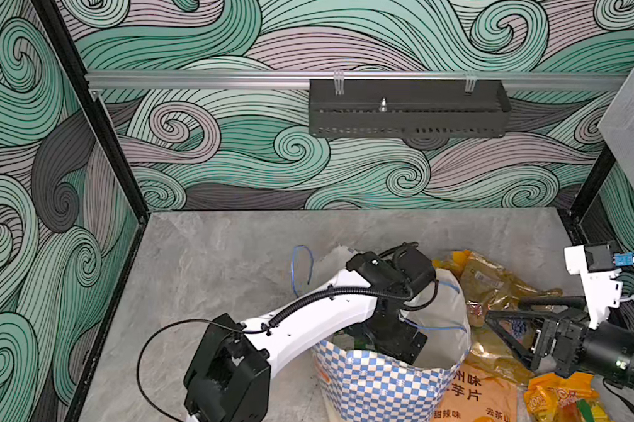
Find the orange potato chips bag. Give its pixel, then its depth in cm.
(476, 406), 86.6 cm
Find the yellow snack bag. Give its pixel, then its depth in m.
(567, 412), 0.848 m
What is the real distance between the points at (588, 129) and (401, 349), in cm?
76.4
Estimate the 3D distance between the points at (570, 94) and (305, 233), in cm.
70.6
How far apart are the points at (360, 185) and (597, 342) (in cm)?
81.6
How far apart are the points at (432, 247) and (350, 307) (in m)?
0.648
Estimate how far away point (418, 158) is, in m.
1.181
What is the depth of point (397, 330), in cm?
75.0
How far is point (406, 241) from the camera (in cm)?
119.3
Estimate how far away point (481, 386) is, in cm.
91.3
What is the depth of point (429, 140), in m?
1.133
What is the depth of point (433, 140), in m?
1.133
